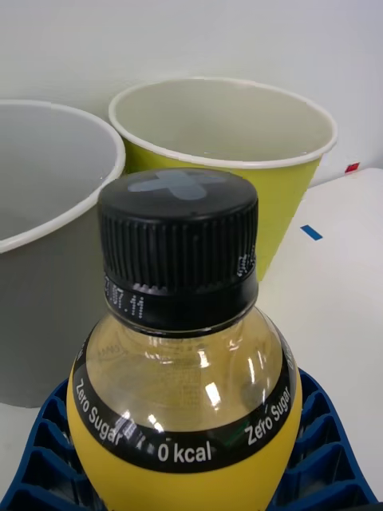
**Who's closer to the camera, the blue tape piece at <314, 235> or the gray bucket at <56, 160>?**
Comparing the blue tape piece at <314, 235> and the gray bucket at <56, 160>, the smaller distance from the camera belongs to the gray bucket.

